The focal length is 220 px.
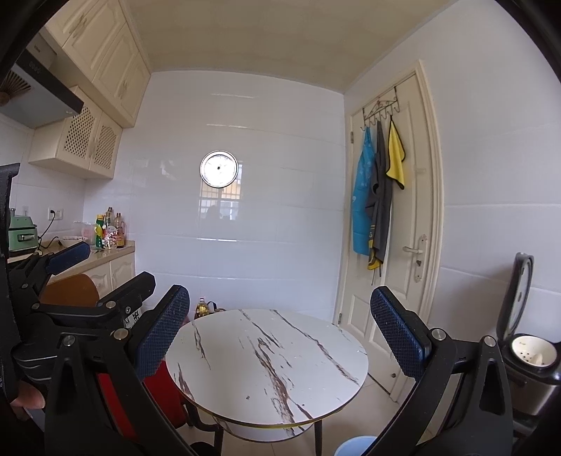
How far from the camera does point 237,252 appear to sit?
1623mm

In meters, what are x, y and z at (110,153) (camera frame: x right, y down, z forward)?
(-1.298, -0.570, 1.220)

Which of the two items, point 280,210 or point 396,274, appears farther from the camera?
point 280,210

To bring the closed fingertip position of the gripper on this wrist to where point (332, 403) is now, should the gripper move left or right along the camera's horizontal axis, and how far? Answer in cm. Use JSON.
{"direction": "right", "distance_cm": 10.9}

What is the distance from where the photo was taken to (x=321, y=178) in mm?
1775

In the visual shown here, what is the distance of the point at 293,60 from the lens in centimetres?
140.3

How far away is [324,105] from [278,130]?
54.8cm

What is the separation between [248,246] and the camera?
5.385 ft

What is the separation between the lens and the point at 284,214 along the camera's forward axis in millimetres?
1704

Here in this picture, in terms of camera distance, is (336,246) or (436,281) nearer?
(436,281)

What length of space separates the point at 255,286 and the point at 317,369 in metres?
1.247

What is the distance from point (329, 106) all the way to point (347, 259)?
1412mm

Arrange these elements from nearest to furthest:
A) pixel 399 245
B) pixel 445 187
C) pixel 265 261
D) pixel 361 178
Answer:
pixel 445 187 → pixel 399 245 → pixel 361 178 → pixel 265 261

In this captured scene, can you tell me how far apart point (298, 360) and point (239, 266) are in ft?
3.908

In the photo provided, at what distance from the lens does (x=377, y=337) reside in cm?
122.7

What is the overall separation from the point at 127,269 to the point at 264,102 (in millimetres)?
1750

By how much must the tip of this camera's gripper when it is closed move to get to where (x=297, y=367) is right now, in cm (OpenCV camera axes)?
(4.5, 31.2, 33.1)

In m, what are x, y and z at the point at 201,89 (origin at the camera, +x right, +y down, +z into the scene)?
(-0.673, -1.189, 1.508)

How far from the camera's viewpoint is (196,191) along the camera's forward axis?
1.543 metres

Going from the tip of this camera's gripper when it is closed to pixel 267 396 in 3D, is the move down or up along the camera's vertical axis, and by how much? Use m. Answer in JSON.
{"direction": "down", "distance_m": 0.316}

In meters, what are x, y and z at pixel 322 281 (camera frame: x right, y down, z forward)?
(0.366, 0.465, 1.794)

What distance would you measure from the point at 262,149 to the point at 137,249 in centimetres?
128.3

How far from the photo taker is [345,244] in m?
1.763

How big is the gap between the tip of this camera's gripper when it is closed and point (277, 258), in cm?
158.1

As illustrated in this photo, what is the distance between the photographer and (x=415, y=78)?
0.902 meters

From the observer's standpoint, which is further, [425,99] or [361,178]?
[361,178]

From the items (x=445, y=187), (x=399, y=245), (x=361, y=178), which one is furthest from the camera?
(x=361, y=178)
